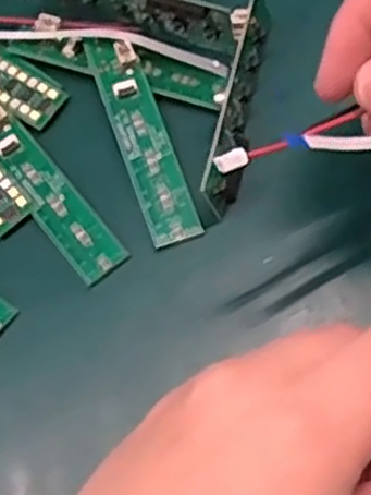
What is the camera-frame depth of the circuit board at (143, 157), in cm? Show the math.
Edges: (105, 40), (180, 242)
Real span parallel to the image plane ≈ 7.6 cm
Span in the image = √((180 − 105)² + (242 − 40)²) = 215 px
Focal length ≈ 770 px
Distance from the camera = focal length × real span ÷ span in the image = 770 × 7.6 ÷ 215 = 27.2 cm
